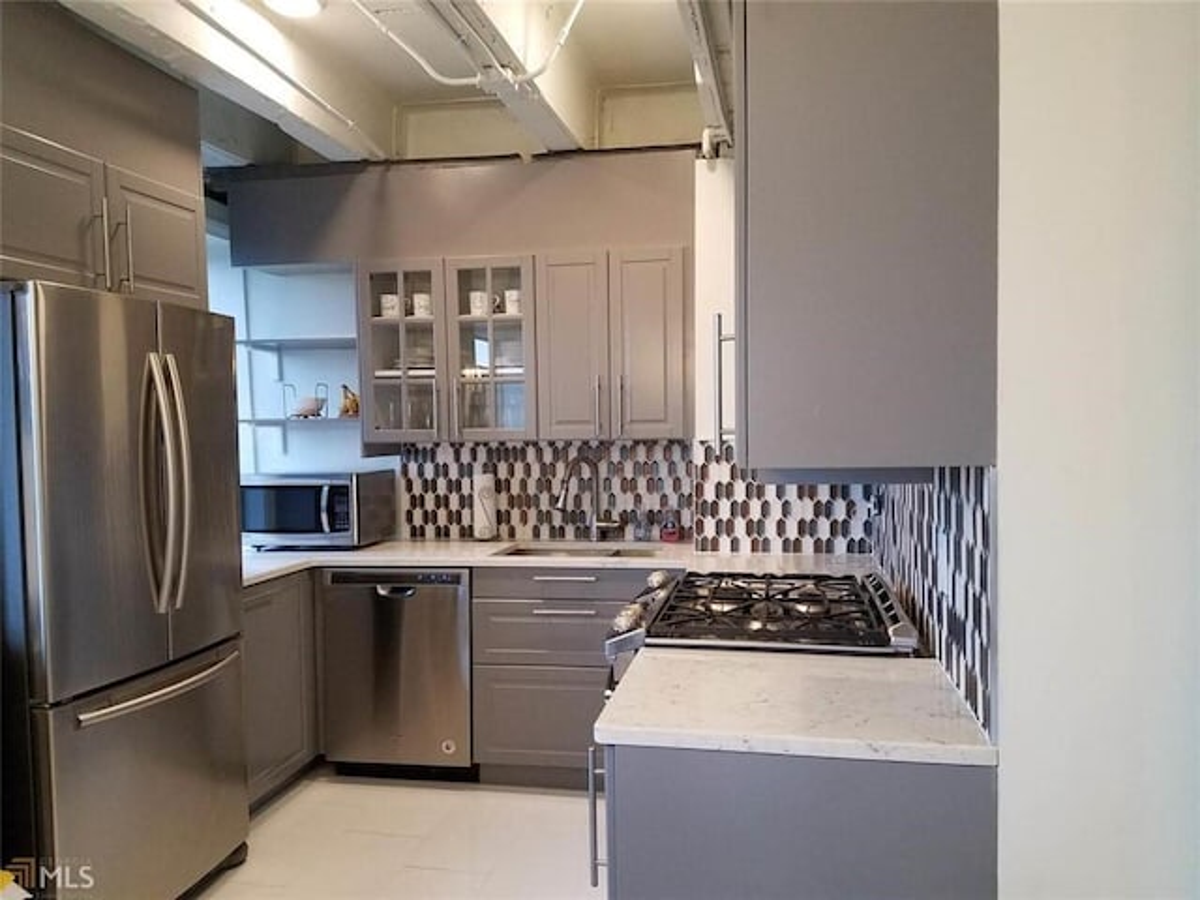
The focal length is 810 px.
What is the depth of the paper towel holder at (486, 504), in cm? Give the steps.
Edge pixels: (482, 468), (485, 540)
Actual size ≈ 32.4 cm
Apparent size = sqrt((485 - 482)^2 + (540 - 468)^2) = 72 px
Distance = focal length * actual size / apparent size = 810 * 32.4 / 72 = 364.5 cm
